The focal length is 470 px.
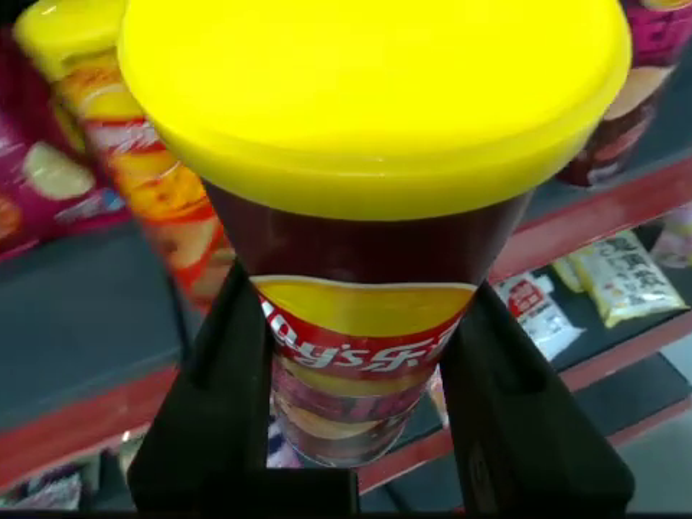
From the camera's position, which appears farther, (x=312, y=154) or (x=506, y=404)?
(x=506, y=404)

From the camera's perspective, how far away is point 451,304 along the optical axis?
2.73 inches

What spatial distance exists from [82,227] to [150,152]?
216 millimetres

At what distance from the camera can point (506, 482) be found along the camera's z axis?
6.6cm

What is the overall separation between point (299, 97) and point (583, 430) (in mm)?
60

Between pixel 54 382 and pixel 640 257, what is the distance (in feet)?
2.827

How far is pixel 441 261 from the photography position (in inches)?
2.27

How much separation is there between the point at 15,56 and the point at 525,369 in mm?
439

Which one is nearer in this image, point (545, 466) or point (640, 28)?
point (545, 466)

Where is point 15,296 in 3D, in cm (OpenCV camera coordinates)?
(-26.4, 2.9, 35.5)

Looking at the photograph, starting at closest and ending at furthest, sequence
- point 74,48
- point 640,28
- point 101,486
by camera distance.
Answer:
point 74,48, point 640,28, point 101,486

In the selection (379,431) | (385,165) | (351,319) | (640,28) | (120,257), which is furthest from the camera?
(120,257)

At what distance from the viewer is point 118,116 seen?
0.682 ft

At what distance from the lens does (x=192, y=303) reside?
12.78 inches

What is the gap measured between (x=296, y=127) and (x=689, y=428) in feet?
4.687

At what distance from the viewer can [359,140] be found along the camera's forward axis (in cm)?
4.6

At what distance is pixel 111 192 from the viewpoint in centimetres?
38.4

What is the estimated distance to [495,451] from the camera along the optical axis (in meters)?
0.070

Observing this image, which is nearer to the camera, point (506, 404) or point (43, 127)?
point (506, 404)

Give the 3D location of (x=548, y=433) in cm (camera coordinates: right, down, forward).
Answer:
(2.9, 2.5, 6.8)

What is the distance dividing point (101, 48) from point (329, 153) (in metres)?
0.189

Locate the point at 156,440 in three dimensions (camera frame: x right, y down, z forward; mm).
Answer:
(-27, 26, 65)

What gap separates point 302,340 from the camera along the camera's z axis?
76 mm
